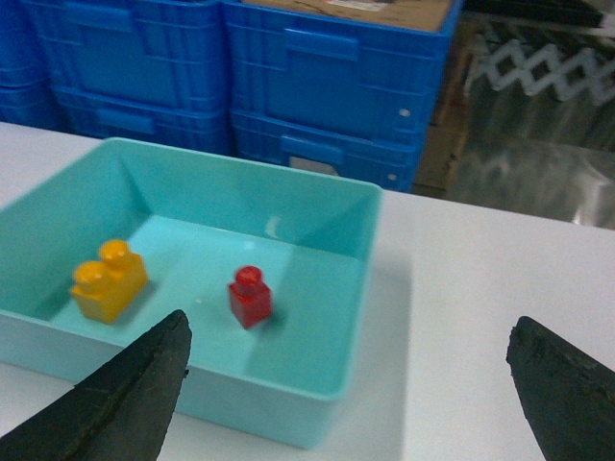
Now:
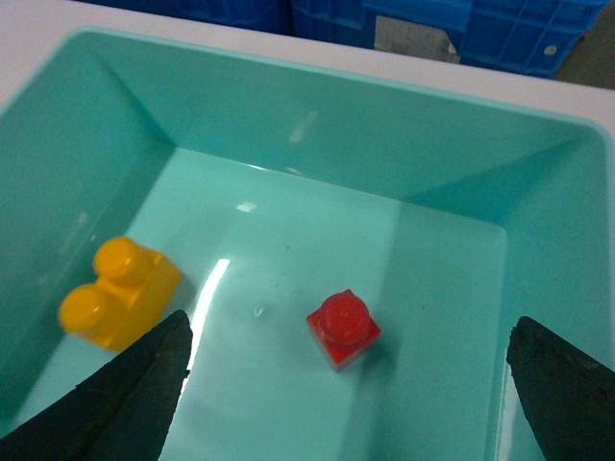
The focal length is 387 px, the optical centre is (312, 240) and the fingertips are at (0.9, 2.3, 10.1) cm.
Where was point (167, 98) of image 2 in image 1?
[153, 180]
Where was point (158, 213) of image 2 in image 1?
[134, 249]
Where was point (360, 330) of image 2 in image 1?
[258, 285]
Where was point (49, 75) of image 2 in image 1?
[88, 159]
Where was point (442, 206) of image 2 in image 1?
[319, 247]
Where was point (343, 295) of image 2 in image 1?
[248, 267]
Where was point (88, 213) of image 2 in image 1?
[91, 242]
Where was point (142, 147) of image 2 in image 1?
[129, 212]
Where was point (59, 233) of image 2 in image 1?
[72, 250]
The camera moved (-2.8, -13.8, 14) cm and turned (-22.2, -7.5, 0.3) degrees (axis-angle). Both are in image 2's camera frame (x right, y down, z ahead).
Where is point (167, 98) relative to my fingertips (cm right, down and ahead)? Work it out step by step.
Match in image 1: (153, 180)
Lens distortion: small
With the camera's turn undone = (153, 180) rotated by (22.2, 7.5, -0.3) degrees = (191, 16)
Disparity in y = 16 − 98 = -82 px
Pixels from centre = 16 − 240 = -224 px
Depth = (focal length × move down − pixels from centre × move ahead) ÷ disparity = (387 × (-13.8) − (-224) × 14) ÷ (-82) = (-5340.6 − (-3136)) ÷ (-82) = -2204.6 ÷ (-82) = 26.9 cm
Right of the camera = (x − centre x) × depth ÷ focal length = (167 − 312) × 26.9 ÷ 387 = -10.1 cm
Down from the camera = (y − centre y) × depth ÷ focal length = (98 − 240) × 26.9 ÷ 387 = -9.9 cm
From the fingertips = (right, down, depth) − fingertips = (-10.1, -9.9, 26.9) − (0.9, 2.3, 10.1) = (-11.0, -12.2, 16.8) cm
If I closed now, would that point be between the fingertips? no
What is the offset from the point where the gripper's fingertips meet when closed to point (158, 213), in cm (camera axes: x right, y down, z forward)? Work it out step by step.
Match in image 1: (134, 249)
Lens distortion: small
With the camera's turn undone = (134, 249) rotated by (22.2, 7.5, -0.3) degrees = (183, 97)
Disparity in y = 97 − 213 = -116 px
Pixels from centre = 97 − 240 = -143 px
Depth = (focal length × move down − pixels from centre × move ahead) ÷ disparity = (387 × (-13.8) − (-143) × 14) ÷ (-116) = (-5340.6 − (-2002)) ÷ (-116) = -3338.6 ÷ (-116) = 28.8 cm
Right of the camera = (x − centre x) × depth ÷ focal length = (158 − 312) × 28.8 ÷ 387 = -11.5 cm
Down from the camera = (y − centre y) × depth ÷ focal length = (213 − 240) × 28.8 ÷ 387 = -2.0 cm
From the fingertips = (right, down, depth) − fingertips = (-11.5, -2.0, 28.8) − (0.9, 2.3, 10.1) = (-12.4, -4.3, 18.7) cm
If I closed now, would that point be between the fingertips? no
